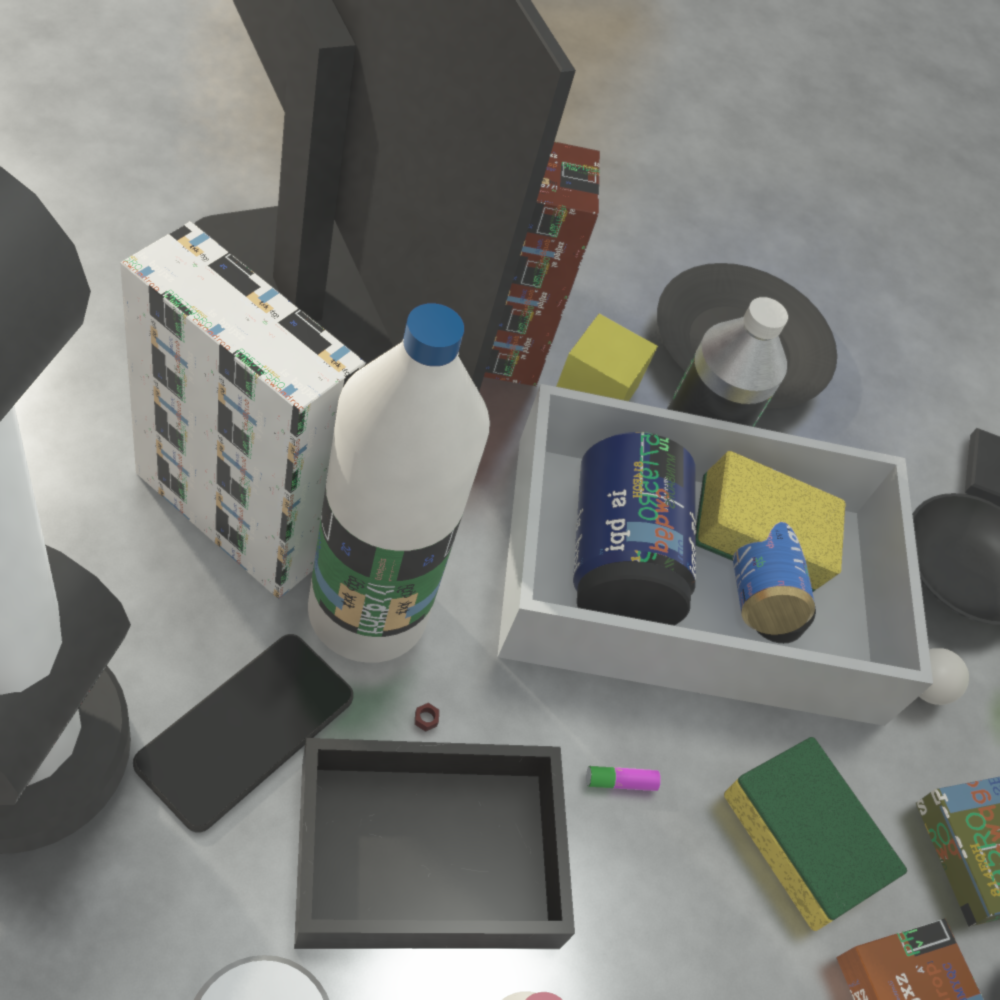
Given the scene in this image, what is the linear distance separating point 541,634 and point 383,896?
0.205 meters

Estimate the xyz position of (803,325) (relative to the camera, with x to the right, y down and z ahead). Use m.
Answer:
(0.280, -0.161, 1.128)

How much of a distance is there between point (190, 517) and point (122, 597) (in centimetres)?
7.8

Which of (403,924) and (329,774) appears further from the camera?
(329,774)

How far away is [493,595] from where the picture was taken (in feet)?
3.013

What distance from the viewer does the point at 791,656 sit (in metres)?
0.852

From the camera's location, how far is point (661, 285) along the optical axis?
113.9cm

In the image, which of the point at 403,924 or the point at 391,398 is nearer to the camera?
the point at 391,398

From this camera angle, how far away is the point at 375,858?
0.789 meters

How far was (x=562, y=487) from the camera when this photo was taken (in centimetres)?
98.3

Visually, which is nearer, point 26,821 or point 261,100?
point 26,821

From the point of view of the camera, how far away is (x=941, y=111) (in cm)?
138.7

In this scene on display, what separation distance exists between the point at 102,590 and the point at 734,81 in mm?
956

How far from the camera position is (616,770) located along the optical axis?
845 mm

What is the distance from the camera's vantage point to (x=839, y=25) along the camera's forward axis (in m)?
1.443

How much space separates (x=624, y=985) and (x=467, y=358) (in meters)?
0.410

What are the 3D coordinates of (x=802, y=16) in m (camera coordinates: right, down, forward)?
(0.356, -0.568, 1.437)
